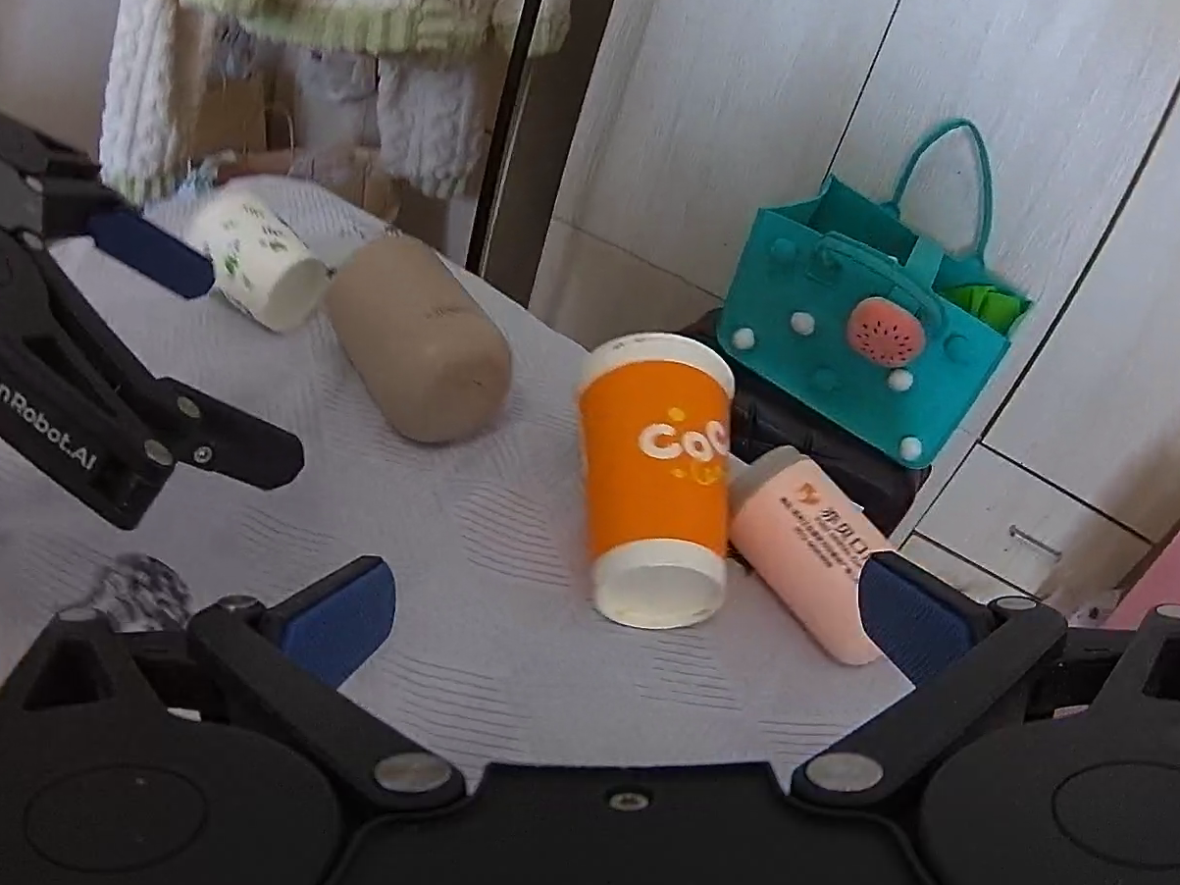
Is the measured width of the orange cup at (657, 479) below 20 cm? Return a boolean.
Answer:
true
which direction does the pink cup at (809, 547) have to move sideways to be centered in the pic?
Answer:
left
